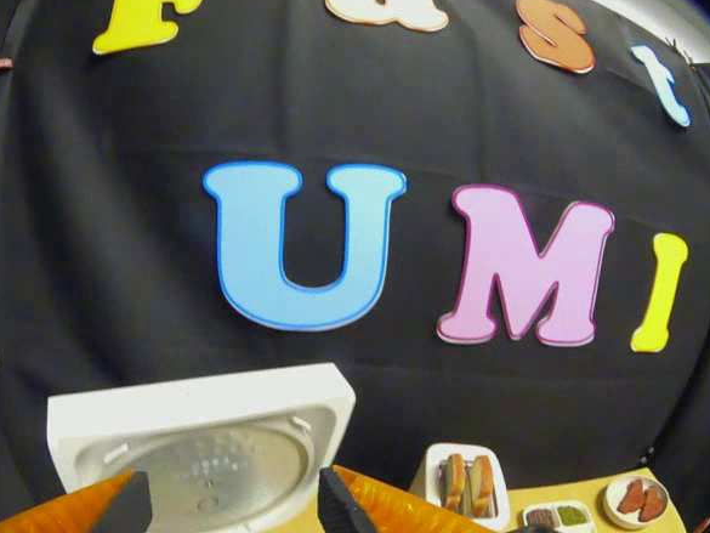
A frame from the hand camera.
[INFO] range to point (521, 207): 649 mm.
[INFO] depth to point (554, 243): 659 mm.
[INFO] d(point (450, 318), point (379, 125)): 384 mm.
